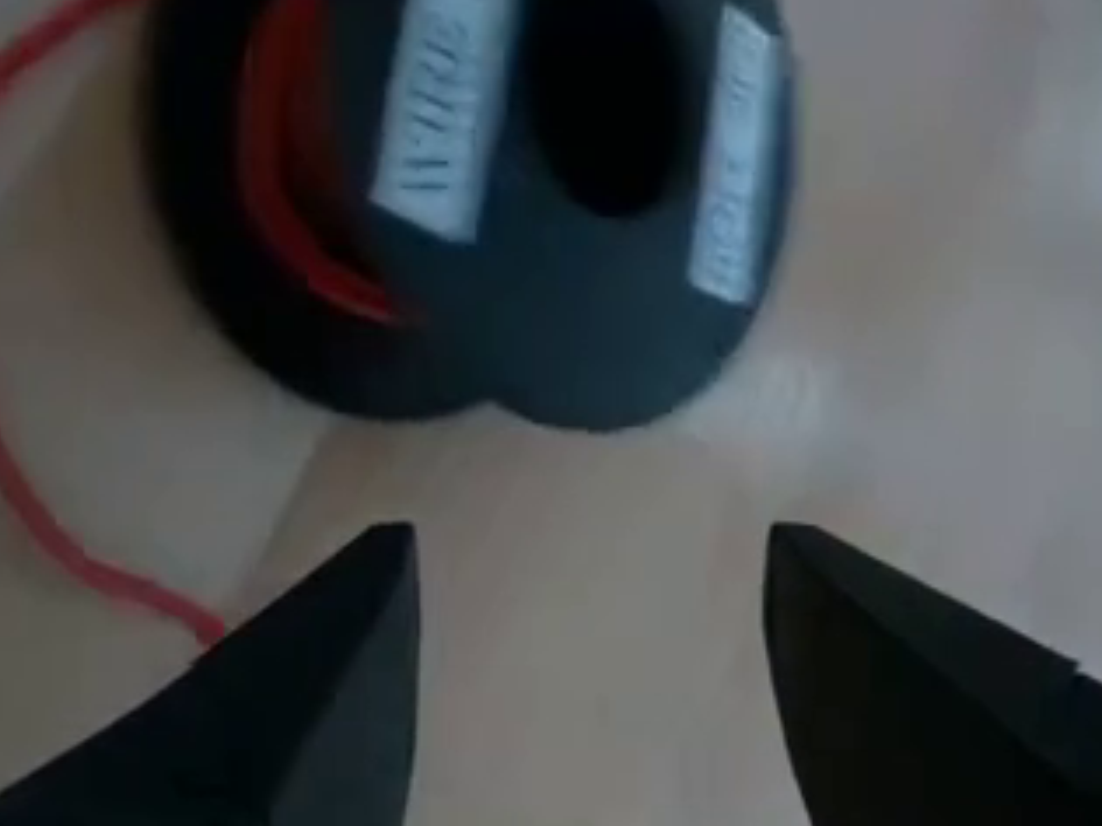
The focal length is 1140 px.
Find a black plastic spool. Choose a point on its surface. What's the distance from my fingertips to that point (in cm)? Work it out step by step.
Where the fingertips would meet: at (596, 571), depth ~ 10.9 cm
Black plastic spool: at (564, 330), depth ~ 11.0 cm
Forward = object depth - fingertip depth = 11.0 - 10.9 = 0.1 cm
Right of the fingertips ~ -0.3 cm
Down from the fingertips ~ -2.3 cm
Distance = sqrt(forward**2 + right**2 + down**2) = sqrt(0.1**2 + (-0.3)**2 + (-2.3)**2) = 2.3 cm
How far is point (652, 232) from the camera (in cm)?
11.8
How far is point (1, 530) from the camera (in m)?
0.107
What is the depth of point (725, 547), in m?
0.182
